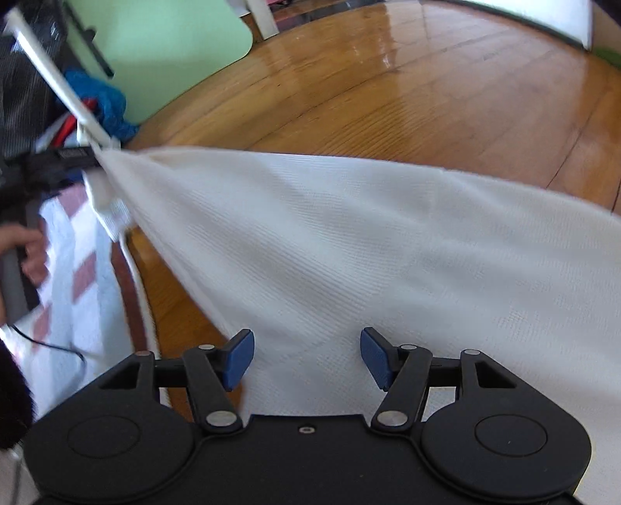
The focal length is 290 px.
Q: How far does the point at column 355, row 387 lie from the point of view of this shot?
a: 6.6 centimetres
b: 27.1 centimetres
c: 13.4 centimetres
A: c
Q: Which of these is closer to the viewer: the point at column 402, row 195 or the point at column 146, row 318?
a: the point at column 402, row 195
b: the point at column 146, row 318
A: a
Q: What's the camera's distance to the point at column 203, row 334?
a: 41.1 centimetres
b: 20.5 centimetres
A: b
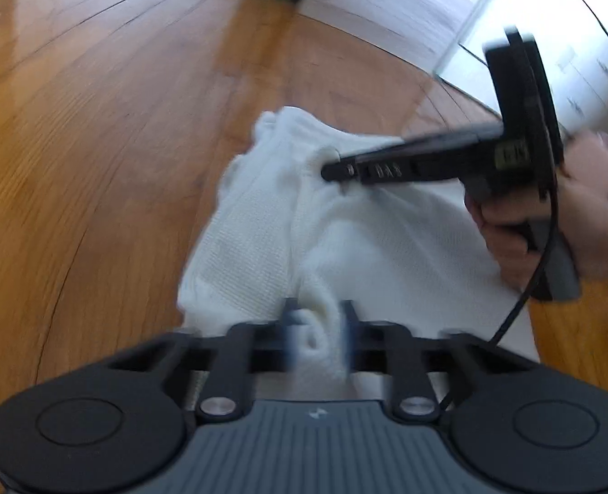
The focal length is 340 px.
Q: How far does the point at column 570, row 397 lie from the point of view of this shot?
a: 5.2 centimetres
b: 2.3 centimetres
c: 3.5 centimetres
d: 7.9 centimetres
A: a
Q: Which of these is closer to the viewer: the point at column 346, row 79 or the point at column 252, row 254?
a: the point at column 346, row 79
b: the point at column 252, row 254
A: b
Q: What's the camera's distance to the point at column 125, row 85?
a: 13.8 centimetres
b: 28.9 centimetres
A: b
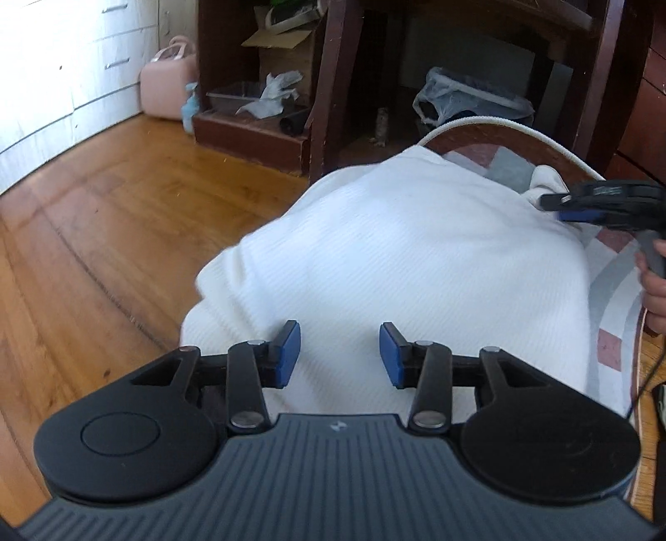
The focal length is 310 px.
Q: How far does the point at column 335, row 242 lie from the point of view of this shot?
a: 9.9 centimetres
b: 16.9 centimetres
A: b
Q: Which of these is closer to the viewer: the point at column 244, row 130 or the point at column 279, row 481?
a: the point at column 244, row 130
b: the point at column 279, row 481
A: b
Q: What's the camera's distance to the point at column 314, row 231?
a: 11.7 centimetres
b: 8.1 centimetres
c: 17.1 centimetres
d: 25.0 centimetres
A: c
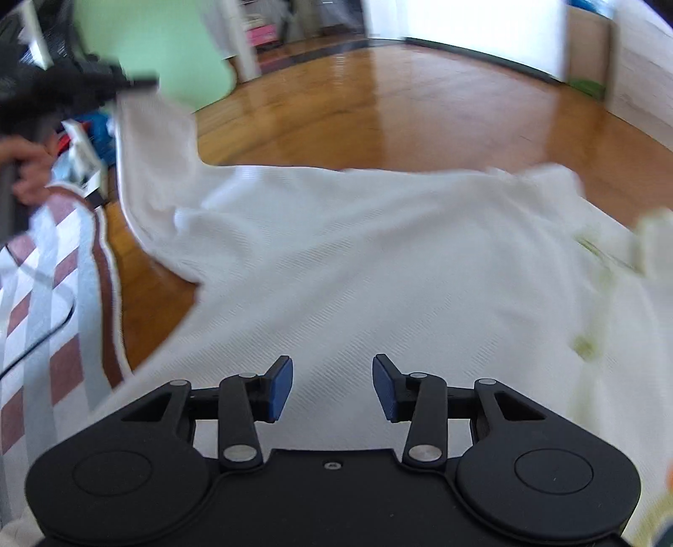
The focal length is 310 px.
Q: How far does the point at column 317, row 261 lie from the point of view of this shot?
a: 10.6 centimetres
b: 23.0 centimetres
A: b
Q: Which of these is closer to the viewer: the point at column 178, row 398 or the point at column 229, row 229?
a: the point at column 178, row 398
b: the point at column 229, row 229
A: a
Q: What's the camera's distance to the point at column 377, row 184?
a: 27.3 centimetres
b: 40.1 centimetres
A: a
